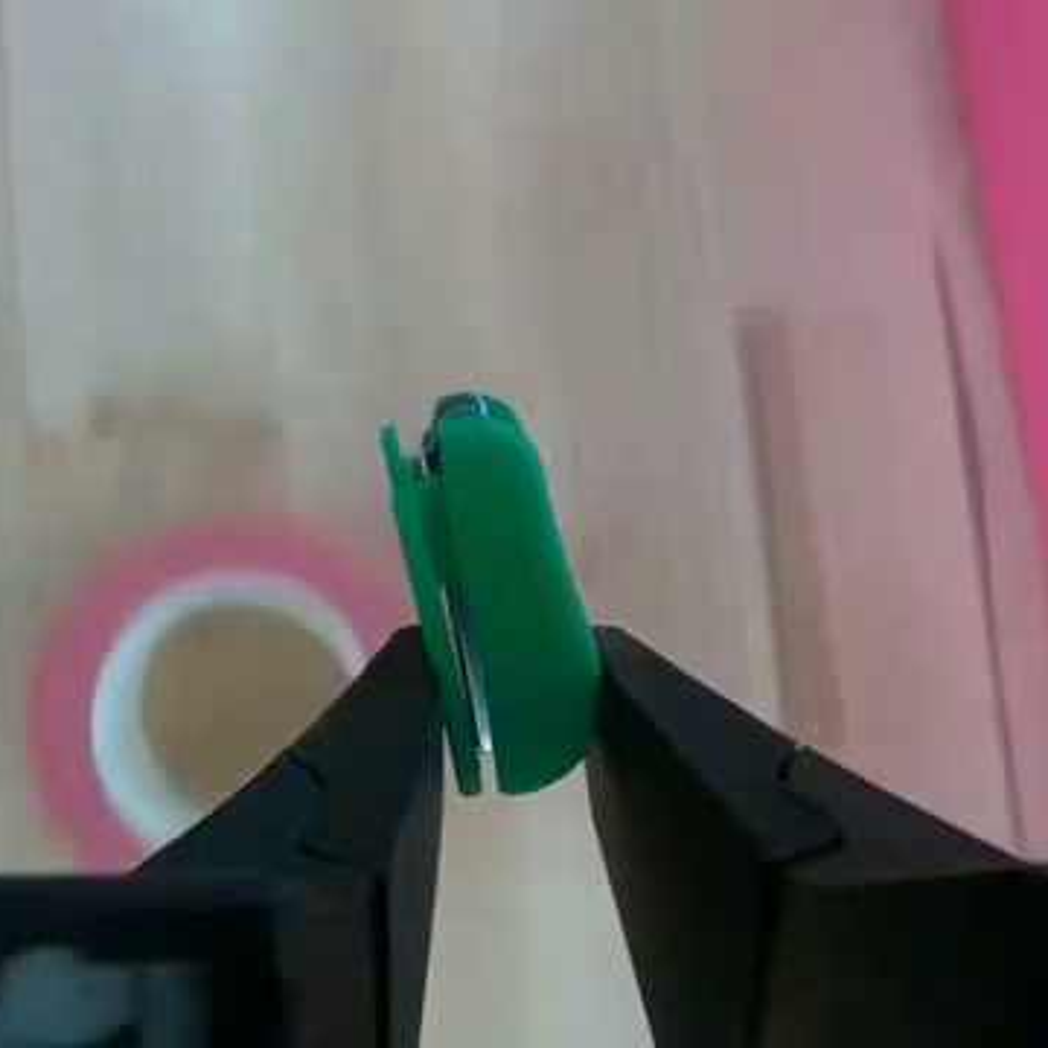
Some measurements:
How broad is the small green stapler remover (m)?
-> 0.015 meters
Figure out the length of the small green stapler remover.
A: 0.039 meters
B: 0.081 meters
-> A
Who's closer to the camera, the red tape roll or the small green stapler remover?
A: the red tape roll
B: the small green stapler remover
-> B
